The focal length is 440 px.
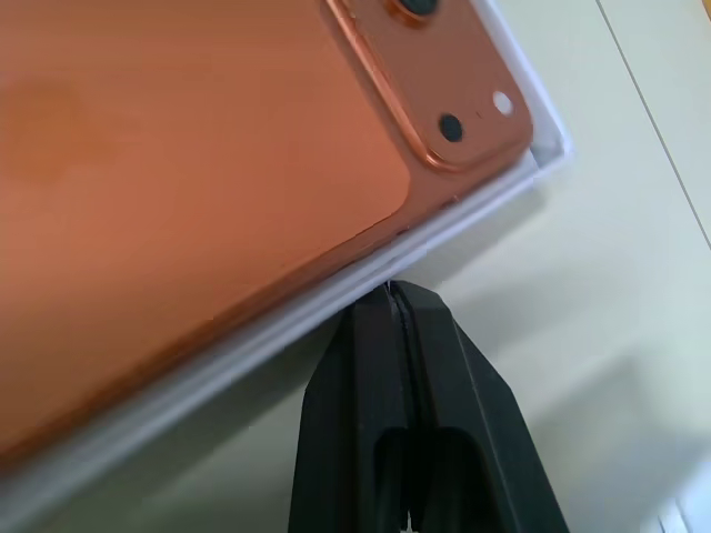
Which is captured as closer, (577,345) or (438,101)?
(438,101)

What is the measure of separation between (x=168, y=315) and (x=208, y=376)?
1.4 cm

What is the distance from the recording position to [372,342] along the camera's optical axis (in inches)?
2.74

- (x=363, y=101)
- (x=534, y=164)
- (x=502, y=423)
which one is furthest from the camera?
(x=534, y=164)

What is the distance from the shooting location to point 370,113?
0.08 meters

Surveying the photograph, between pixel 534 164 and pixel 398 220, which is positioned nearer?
pixel 398 220

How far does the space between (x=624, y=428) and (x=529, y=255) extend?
60 millimetres

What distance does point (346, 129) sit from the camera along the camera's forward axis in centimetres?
7.9

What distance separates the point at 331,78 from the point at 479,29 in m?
0.04

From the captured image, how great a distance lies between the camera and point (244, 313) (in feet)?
0.21

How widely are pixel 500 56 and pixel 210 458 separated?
106mm

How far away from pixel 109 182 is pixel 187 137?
0.53 inches

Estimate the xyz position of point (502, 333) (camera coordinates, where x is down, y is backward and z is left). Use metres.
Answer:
(0.018, -0.116, -0.041)

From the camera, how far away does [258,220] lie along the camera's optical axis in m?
0.07

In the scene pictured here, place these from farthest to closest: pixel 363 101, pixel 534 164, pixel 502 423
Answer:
pixel 534 164, pixel 363 101, pixel 502 423

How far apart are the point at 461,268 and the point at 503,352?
0.03 meters

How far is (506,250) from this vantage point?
123mm

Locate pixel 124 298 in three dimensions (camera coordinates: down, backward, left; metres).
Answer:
(0.004, -0.061, 0.031)

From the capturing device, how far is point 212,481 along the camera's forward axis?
7.9cm

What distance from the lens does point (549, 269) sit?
129 millimetres

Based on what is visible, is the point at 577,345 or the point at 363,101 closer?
the point at 363,101

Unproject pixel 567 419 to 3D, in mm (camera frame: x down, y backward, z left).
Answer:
(42, -120, -60)

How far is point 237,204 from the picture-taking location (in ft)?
0.22
